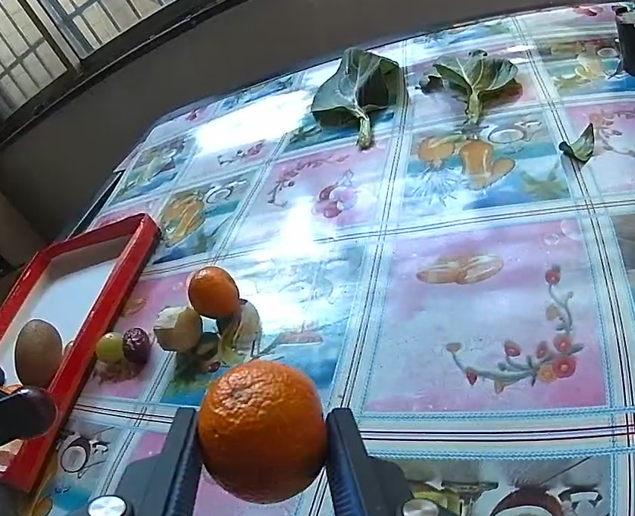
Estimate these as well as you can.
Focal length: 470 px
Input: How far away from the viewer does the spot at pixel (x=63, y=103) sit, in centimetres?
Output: 150.2 cm
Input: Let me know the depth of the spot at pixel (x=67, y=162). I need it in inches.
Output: 66.3 in
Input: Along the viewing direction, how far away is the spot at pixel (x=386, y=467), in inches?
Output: 3.5 in
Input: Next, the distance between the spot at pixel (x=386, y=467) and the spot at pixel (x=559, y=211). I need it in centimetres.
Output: 23.3 cm
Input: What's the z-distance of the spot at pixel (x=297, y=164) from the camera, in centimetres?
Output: 43.9 cm
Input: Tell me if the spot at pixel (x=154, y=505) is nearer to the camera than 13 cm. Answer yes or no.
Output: yes
